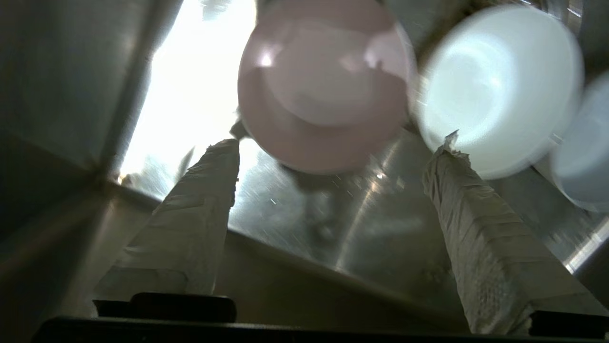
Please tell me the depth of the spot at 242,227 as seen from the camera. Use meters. About 0.305 m
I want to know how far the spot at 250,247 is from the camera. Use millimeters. About 303 mm
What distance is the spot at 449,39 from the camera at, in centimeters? About 25.1 cm
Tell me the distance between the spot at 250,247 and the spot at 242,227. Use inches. About 0.8 in
